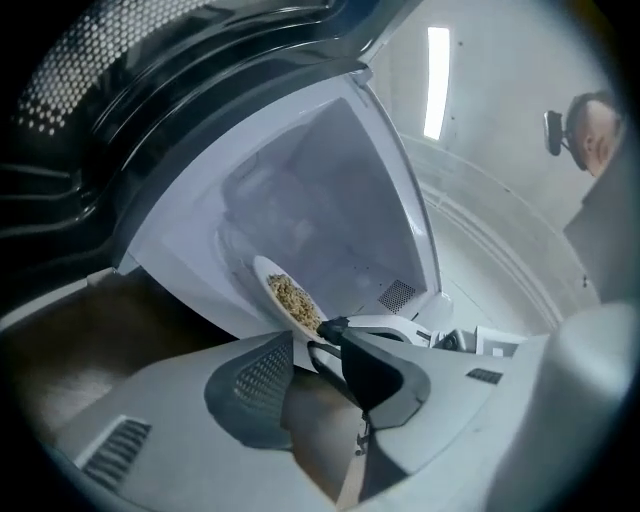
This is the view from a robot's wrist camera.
| the point at (326, 138) distance from the point at (212, 265) (mm) | 176 |
| camera depth of the point at (326, 138) (mm) | 147 |
| line length the point at (374, 319) to the point at (435, 144) (mm) | 2716 |
